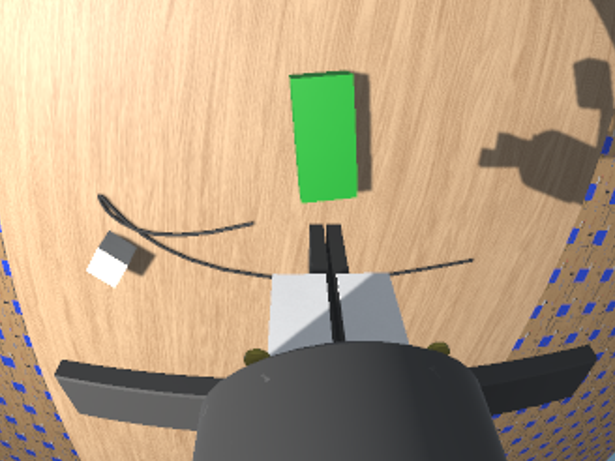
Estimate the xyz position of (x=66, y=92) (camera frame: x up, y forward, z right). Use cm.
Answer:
(13.8, 35.6, -25.4)

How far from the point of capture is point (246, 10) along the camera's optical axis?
33.9 cm

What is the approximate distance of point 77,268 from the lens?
0.46m

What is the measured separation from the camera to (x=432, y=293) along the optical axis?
530 millimetres

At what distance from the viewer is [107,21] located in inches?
12.86

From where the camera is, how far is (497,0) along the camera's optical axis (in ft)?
1.14

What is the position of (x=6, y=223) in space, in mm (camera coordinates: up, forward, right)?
(-3, 423, -386)

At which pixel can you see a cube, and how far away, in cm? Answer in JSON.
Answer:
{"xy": [111, 259], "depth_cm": 41.4}

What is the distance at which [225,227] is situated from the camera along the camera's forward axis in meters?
0.45

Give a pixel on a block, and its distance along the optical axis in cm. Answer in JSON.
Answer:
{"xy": [325, 135], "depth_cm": 37.8}

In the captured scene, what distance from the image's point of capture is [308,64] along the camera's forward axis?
37.1cm

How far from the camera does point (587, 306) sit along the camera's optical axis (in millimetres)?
1919

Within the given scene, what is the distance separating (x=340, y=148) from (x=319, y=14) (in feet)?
0.44
